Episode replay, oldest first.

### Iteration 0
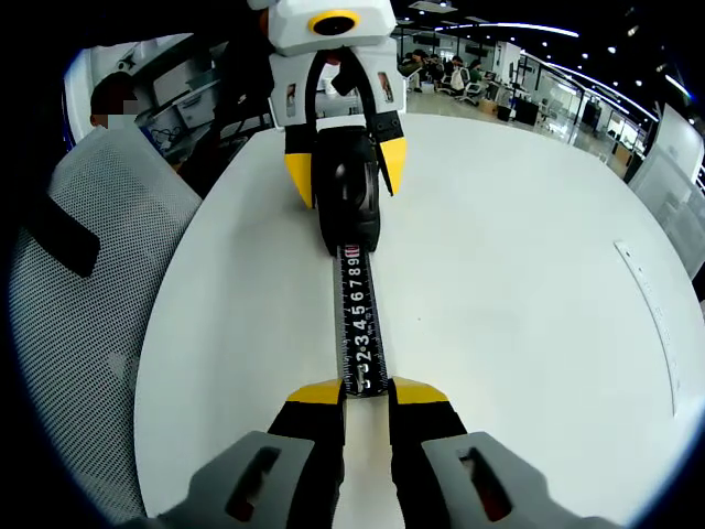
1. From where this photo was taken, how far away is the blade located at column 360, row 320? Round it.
Close to 14 cm.

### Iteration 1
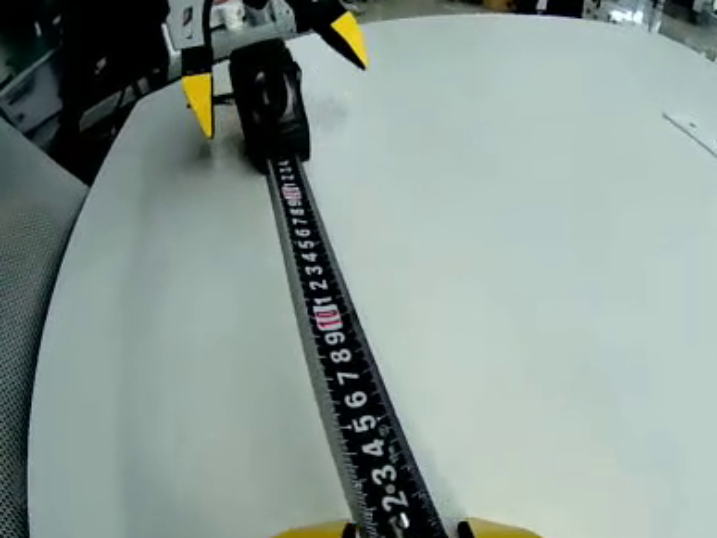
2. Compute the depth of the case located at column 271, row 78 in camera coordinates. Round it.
Estimated at 24 cm.
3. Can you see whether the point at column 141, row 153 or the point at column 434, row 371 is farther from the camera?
Probably the point at column 141, row 153.
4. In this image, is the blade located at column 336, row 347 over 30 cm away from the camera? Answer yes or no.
no

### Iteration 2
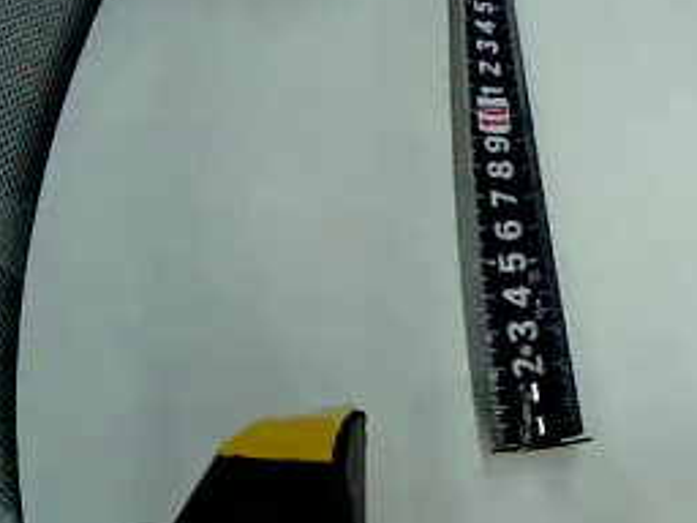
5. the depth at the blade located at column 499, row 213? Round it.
Estimated at 16 cm.
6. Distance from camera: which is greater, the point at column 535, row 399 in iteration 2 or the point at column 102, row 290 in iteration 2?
That's the point at column 102, row 290 in iteration 2.
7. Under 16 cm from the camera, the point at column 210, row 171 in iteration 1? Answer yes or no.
no

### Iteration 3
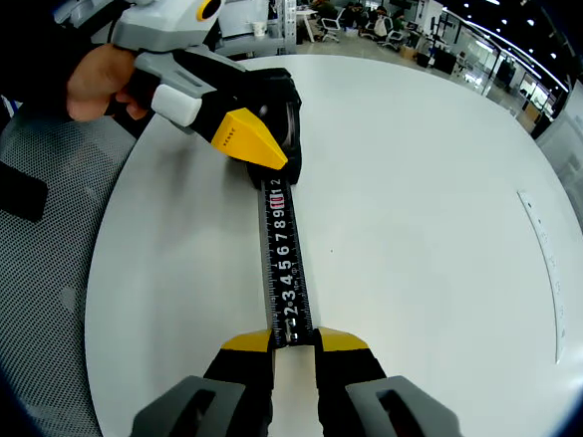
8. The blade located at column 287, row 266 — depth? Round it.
12 cm or so.

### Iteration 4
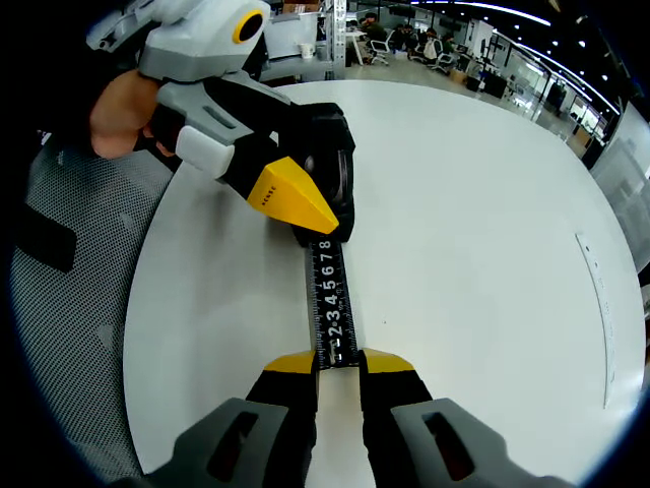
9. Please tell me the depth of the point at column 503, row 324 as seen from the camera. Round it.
Roughly 12 cm.
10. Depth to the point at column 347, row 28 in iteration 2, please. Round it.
I'd estimate 22 cm.
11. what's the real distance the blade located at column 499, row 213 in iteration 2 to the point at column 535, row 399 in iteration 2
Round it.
roughly 5 cm
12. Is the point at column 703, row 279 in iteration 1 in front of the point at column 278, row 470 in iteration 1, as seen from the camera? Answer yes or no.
no
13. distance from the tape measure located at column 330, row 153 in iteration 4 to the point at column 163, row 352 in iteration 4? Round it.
Close to 19 cm.
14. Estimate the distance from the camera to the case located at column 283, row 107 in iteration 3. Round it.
That's 13 cm.
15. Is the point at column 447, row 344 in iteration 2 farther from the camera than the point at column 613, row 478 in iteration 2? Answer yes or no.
yes
